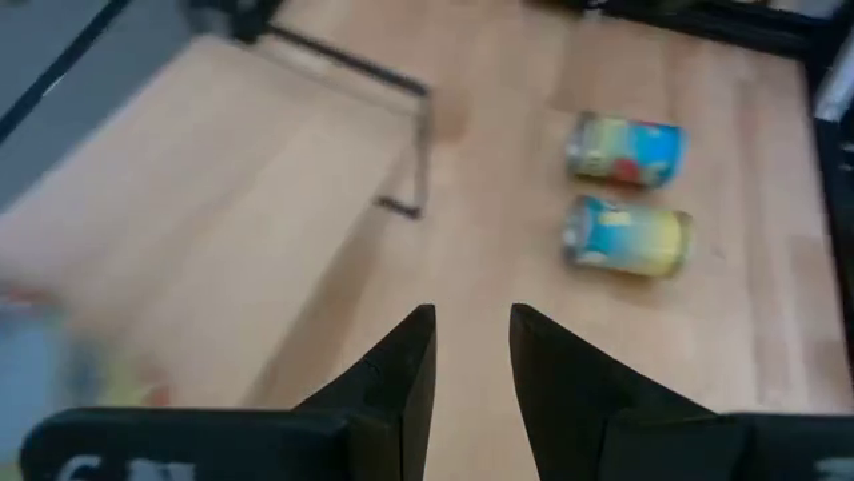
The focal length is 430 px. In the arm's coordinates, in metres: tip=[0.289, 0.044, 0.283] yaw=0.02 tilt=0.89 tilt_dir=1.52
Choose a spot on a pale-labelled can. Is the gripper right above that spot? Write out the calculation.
Pale-labelled can: at (627, 238)
Going straight down, the gripper lands at: (413, 446)
Gap right in the picture ≈ 0.187 m
Gap up in the picture ≈ 0.164 m
Picture right, in the arm's axes = (cos(yaw), sin(yaw)) = (cos(0.02), sin(0.02)) = (1.000, 0.020)
Picture up, in the arm's axes = (-sin(yaw), cos(yaw)) = (-0.020, 1.000)
Move = gap right * picture right + gap up * picture up = 0.187 * (1.000, 0.020) + 0.164 * (-0.020, 1.000) = (0.184, 0.168) m
New position = tip + move = (0.289, 0.044) + (0.184, 0.168) = (0.473, 0.212) m
Distance to move = sqrt(0.184^2 + 0.168^2) = 0.249 m
Lined up (within 0.02 m)? 0.249 >= 0.02, so no
